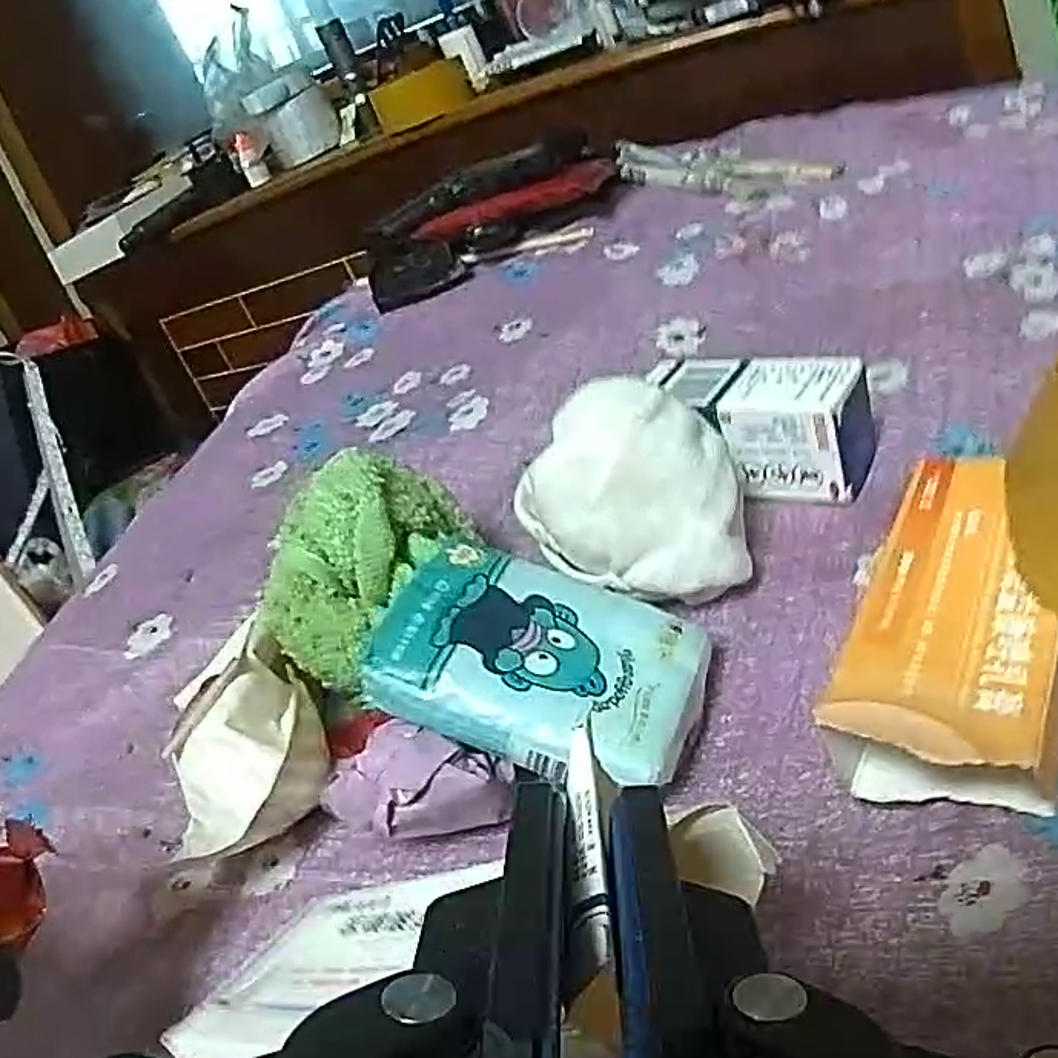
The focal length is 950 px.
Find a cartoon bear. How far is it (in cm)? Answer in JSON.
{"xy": [535, 667], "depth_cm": 21.9}
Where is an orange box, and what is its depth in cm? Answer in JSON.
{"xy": [957, 659], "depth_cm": 18.5}
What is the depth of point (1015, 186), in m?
0.45
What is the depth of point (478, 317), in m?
0.55
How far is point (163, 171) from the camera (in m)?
1.12
